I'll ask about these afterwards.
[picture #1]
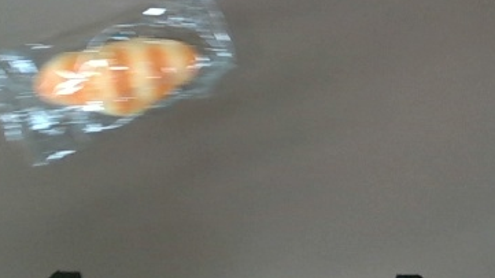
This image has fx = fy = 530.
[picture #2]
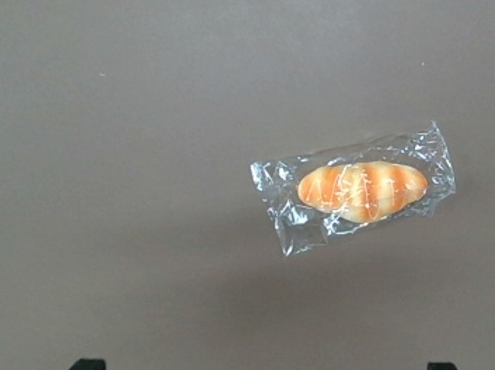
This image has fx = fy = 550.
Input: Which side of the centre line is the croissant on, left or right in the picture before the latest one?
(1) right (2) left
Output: (2) left
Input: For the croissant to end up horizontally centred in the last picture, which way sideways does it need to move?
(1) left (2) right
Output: (1) left
